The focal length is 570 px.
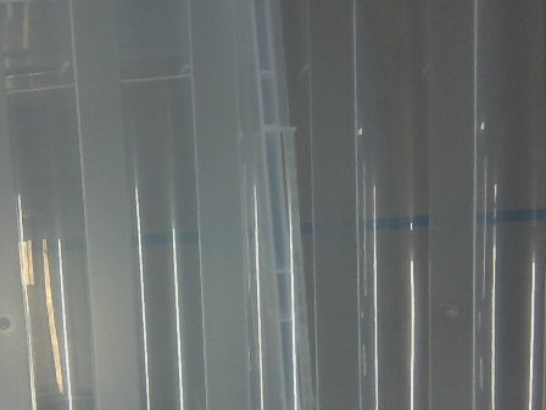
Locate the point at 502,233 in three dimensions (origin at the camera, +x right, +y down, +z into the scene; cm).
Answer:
(19.6, 2.5, 48.9)

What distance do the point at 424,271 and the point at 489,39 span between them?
198 millimetres

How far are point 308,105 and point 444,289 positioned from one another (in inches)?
7.73

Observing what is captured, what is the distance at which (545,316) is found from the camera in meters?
0.495

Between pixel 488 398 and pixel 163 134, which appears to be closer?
pixel 163 134

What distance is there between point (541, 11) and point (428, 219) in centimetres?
19.0

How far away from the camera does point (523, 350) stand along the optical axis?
0.497 metres

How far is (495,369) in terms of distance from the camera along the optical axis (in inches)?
19.58

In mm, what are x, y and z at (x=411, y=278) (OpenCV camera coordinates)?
(119, 64, 490)

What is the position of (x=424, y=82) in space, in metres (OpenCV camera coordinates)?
(0.125, -0.101, 0.478)

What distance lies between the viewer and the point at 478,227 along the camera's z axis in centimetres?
48.8

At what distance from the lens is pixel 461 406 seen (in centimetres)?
49.9

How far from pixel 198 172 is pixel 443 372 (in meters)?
0.276

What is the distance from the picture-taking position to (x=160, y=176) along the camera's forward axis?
1.544 ft

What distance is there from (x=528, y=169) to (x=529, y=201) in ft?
0.091

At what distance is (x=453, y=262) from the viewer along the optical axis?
49.0 centimetres

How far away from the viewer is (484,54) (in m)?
0.477

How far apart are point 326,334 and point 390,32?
25.9 centimetres

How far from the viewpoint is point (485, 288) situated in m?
0.492
